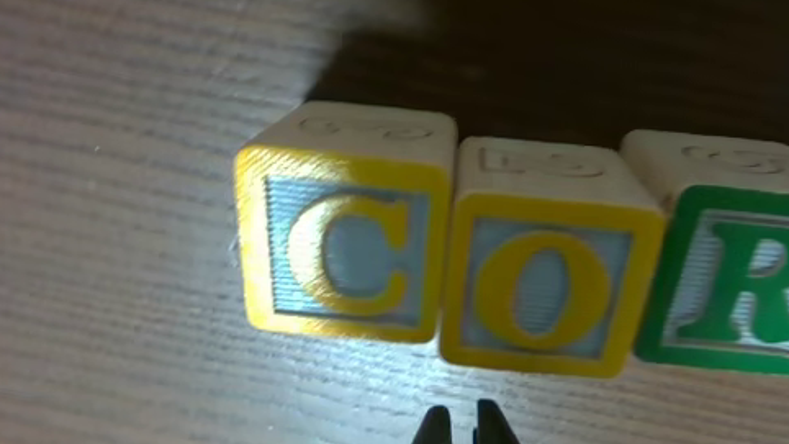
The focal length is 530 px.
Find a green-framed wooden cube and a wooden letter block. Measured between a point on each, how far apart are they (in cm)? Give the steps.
Green-framed wooden cube: at (783, 225), depth ≈ 7.1 cm
Wooden letter block: at (346, 169), depth ≈ 7.0 cm
Offset in the image plane ≈ 5.9 cm
Depth offset = 7.1 − 7.0 = 0.1 cm
Straight-line distance = √(offset in the image plane² + depth offset²) = √(5.9² + 0.1²) = 5.9 cm
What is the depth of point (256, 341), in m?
0.12
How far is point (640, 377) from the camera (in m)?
0.12
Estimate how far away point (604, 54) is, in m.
0.09
